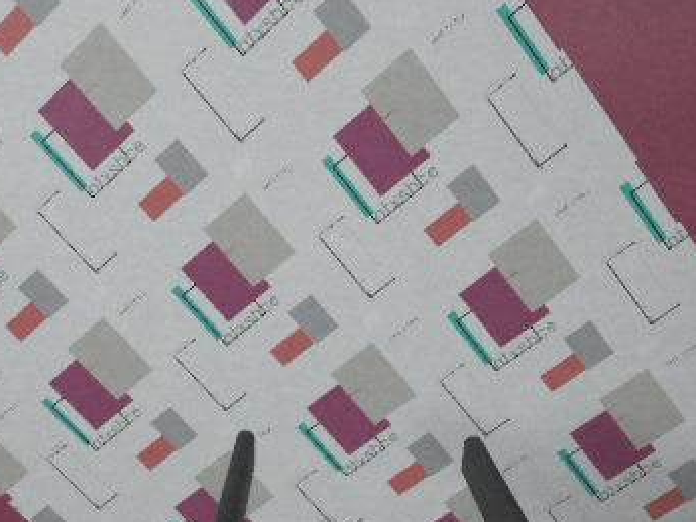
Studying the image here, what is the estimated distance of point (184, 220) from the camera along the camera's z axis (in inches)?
6.02

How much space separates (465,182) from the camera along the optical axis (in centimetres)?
15.5

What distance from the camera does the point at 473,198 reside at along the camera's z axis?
156 mm

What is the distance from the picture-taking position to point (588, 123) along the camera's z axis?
154 mm

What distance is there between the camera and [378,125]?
5.94 inches

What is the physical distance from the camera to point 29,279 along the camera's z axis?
154 millimetres

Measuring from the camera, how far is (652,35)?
15.1 centimetres

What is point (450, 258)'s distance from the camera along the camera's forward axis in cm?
15.9

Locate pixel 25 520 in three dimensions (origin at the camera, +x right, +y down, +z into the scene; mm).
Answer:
(-106, 86, 169)

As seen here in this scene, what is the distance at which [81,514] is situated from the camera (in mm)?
169
